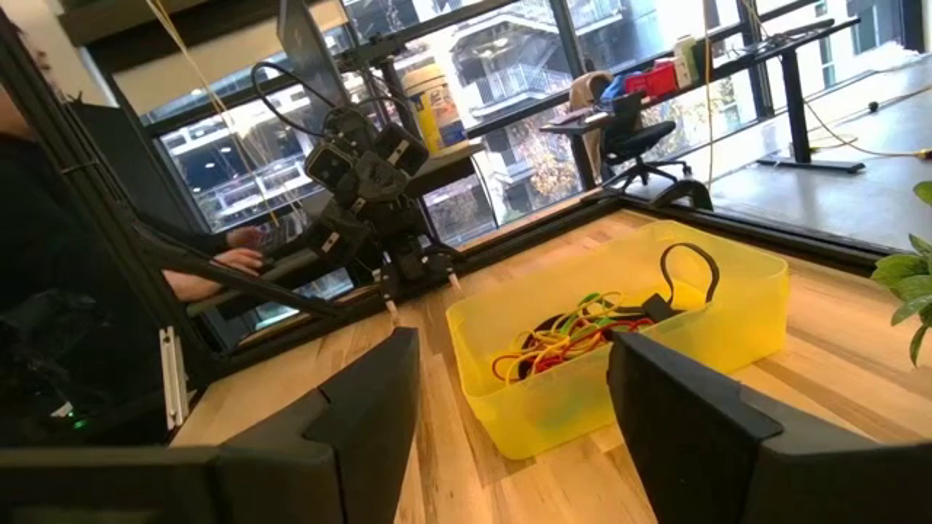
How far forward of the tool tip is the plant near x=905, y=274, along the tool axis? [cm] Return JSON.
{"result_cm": 16.2}
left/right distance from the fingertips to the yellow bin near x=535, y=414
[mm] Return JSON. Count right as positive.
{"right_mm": 31}
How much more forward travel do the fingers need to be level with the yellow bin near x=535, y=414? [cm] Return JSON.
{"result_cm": 17.5}
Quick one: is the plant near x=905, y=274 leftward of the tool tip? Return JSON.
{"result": false}
